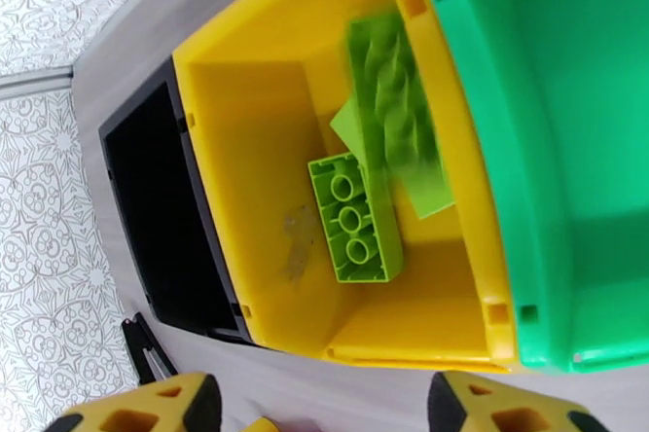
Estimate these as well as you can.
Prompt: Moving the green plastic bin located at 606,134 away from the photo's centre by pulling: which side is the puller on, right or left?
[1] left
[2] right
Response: 2

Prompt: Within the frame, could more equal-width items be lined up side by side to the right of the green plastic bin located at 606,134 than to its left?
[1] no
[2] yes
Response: 1

